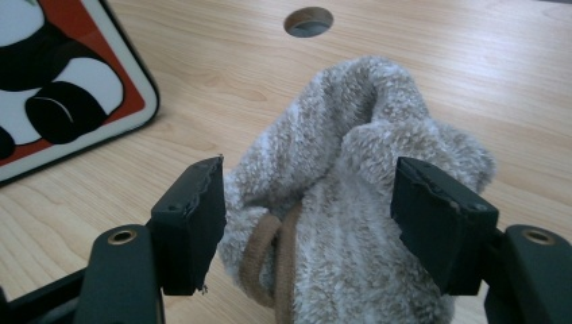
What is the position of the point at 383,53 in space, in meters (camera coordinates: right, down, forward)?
(0.084, -0.093, 0.250)

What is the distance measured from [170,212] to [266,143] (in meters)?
0.09

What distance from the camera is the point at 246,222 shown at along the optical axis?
0.395 feet

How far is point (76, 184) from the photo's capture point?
23.2 centimetres

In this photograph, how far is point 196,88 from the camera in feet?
0.87

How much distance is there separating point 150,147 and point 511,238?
0.24 meters

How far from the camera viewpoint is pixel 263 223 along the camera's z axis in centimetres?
11.9

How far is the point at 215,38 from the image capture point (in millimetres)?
301

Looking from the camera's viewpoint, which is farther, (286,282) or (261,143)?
(261,143)

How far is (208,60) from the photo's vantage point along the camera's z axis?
11.20 inches

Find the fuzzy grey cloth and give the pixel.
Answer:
[351,223]

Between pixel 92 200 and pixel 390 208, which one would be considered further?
pixel 92 200

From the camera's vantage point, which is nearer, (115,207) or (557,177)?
(557,177)

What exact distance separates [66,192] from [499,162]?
31.3 cm

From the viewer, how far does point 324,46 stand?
10.51 inches

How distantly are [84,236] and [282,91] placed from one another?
0.18 metres

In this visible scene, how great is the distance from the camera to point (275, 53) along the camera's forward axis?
0.27 metres

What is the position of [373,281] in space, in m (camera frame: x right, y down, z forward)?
(0.029, 0.039, 0.095)
